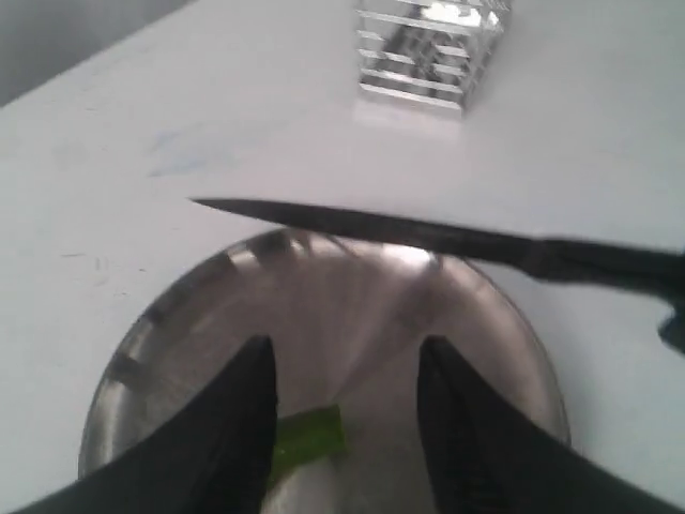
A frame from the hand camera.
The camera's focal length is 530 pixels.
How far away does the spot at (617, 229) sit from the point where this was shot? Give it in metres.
0.360 m
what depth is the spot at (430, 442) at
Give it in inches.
4.1 in
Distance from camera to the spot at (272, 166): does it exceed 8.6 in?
Yes
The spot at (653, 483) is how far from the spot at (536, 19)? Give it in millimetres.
432 mm
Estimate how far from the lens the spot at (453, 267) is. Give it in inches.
13.7 in
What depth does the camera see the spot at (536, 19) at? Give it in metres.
0.530 m
